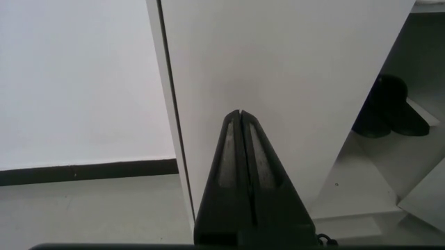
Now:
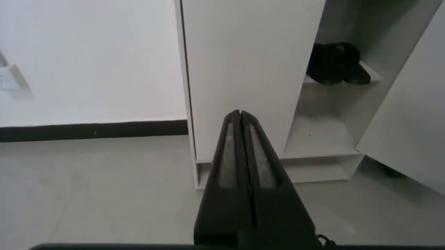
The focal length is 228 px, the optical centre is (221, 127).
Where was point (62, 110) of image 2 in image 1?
[31, 151]
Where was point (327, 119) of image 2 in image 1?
[356, 161]
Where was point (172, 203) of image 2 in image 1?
out of view
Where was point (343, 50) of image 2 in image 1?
[383, 82]
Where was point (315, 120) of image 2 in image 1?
[341, 162]
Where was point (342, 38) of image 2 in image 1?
hidden
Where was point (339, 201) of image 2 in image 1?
out of view
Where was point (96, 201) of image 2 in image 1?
out of view
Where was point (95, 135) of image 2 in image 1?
[74, 177]
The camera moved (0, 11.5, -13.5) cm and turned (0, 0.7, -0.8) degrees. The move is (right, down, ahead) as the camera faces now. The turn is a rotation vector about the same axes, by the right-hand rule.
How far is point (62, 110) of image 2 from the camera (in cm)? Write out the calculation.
In image 1: (31, 151)
Lens distortion: small
With the camera's turn undone = (31, 151) rotated by (0, -0.7, 0.8) degrees = (26, 149)
Shift in y = 149 - 110 = 39 px
Pixels from centre = 149 - 127 = 22 px
Depth = (focal length * move down - pixels from centre * move ahead) / shift = (228 * 11.5 - 22 * (-13.5)) / 39 = (2622 - (-297)) / 39 = 2919 / 39 = 74.8 cm
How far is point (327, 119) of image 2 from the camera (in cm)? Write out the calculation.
In image 1: (356, 161)
Lens distortion: small
With the camera's turn undone = (356, 161) rotated by (0, -0.7, 0.8) degrees = (352, 163)
Shift in y = 163 - 119 = 44 px
Pixels from centre = 163 - 127 = 36 px
Depth = (focal length * move down - pixels from centre * move ahead) / shift = (228 * 11.5 - 36 * (-13.5)) / 44 = (2622 - (-486)) / 44 = 3108 / 44 = 70.6 cm
